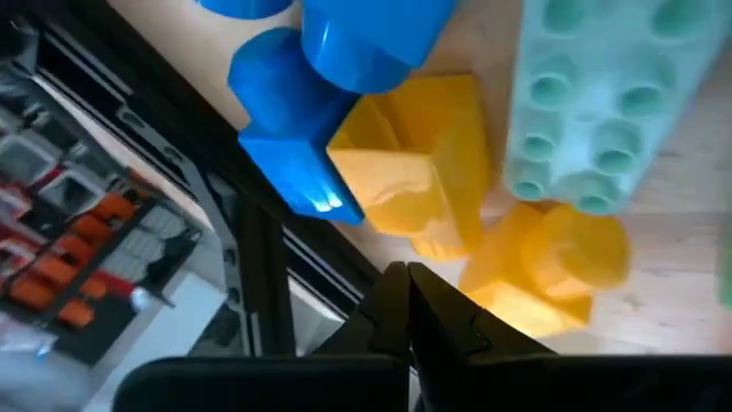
Would you say the surface at column 146, row 339 or the surface at column 154, row 68 is farther from the camera?
surface at column 146, row 339
The surface at column 331, row 71 or the surface at column 50, row 382: which one is farther away from the camera?
surface at column 50, row 382
Would you say the surface at column 28, row 218 or the surface at column 204, row 46 is farther from the camera?
surface at column 28, row 218
What distance separates the surface at column 223, row 77 from the camera? Answer in millimeters.
159
